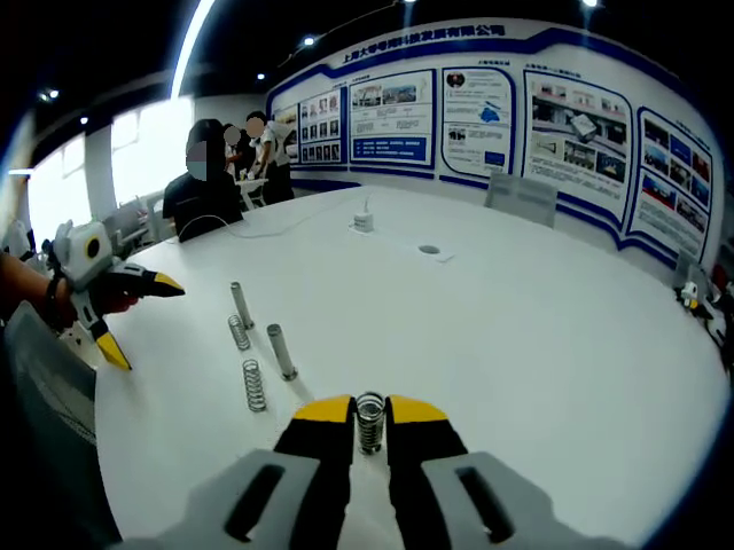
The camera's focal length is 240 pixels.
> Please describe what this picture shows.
A gripper with yellow-tipped jaws holds a metal spring over a white table bearing other springs and metal pins, while people and blue-and-white display panels are visible in the background.
> Distance from camera: which is greater, the spring at (369, 431) or point (221, 103)?
point (221, 103)
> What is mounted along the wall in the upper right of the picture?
It is a row of blue-and-white display panels with text and photographs.
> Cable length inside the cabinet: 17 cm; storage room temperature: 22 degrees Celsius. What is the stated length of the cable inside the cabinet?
17 cm
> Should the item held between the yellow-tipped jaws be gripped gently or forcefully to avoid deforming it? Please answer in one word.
Gently
> quick q: point (359, 135) under 180 cm from the cam?
no
> Depth-wise, point (475, 147) or point (561, 169): which comes first?
point (561, 169)
